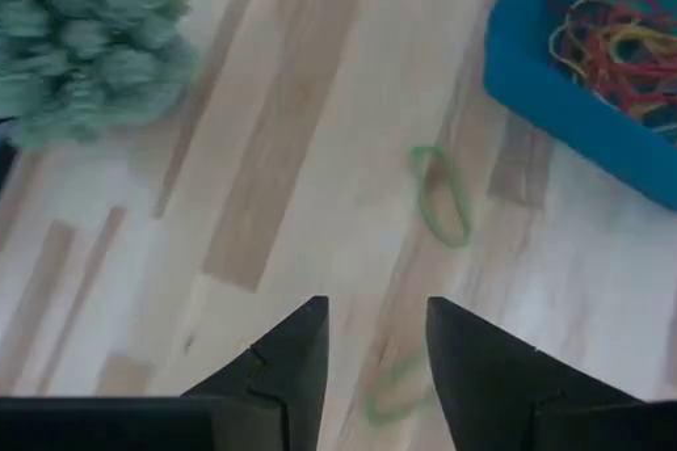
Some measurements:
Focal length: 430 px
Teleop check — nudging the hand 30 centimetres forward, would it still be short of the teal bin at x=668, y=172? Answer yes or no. No
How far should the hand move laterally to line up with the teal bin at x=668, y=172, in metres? The lateral shift required before the jaws line up with the teal bin at x=668, y=172 is 0.177 metres right.
